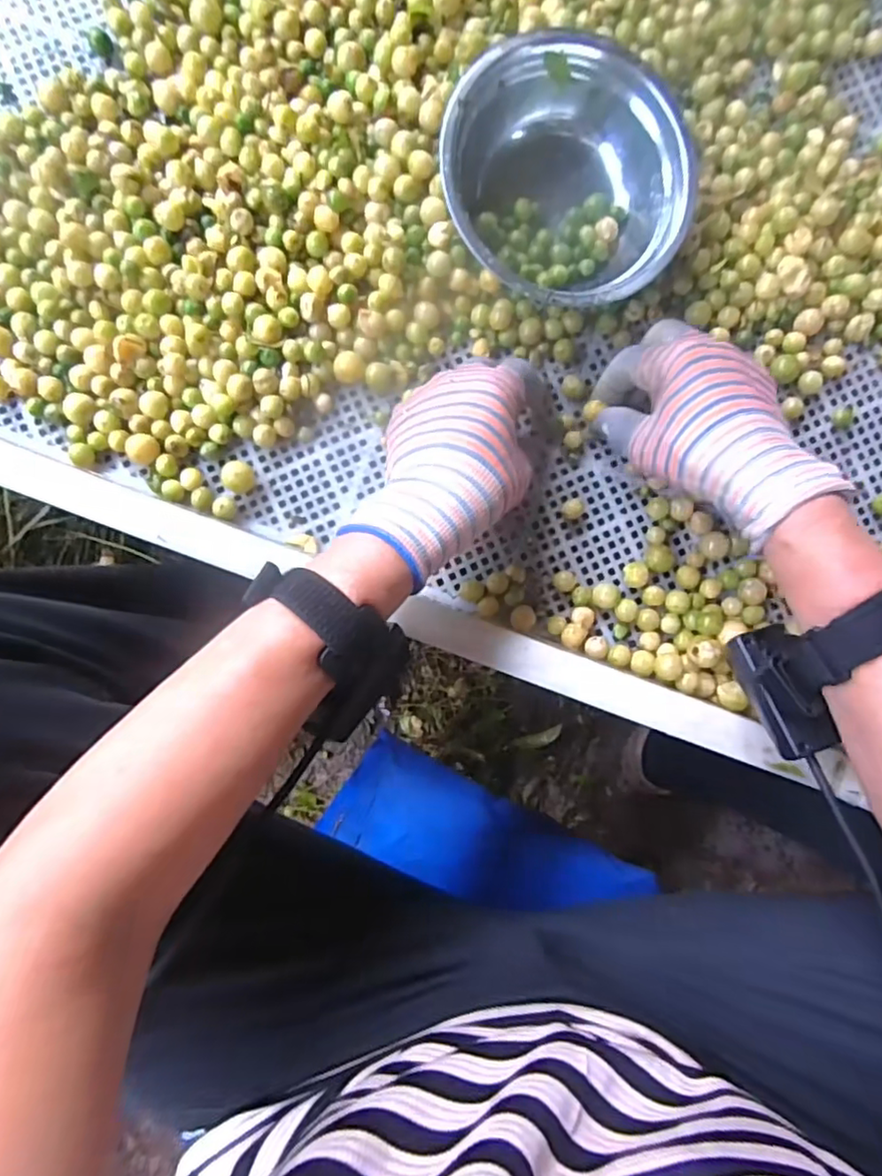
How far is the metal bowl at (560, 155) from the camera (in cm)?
37.2
